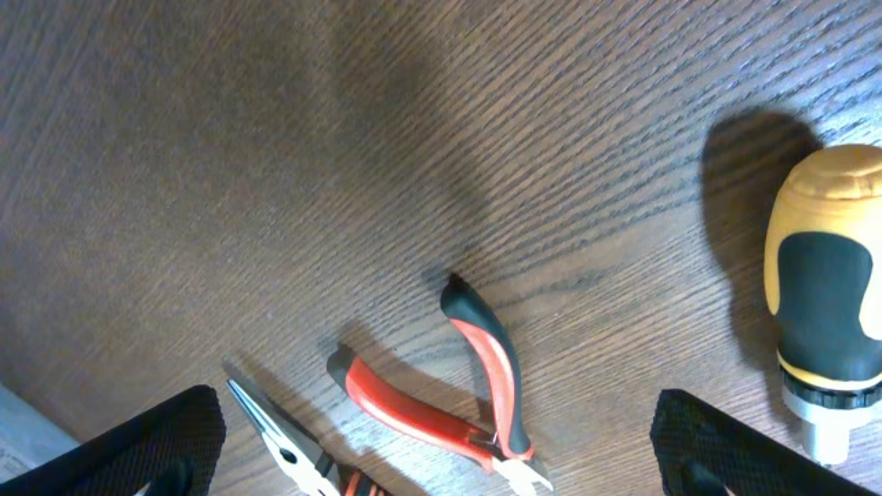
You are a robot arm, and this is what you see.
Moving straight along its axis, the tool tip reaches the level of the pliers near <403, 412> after 2.7in.
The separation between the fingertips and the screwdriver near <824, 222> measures 4.0in.
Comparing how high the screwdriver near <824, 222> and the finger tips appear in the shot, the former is higher.
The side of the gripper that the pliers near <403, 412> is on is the left.
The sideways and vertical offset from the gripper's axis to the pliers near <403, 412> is 0.6in left and 2.7in down.
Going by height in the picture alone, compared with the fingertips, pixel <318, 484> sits lower.
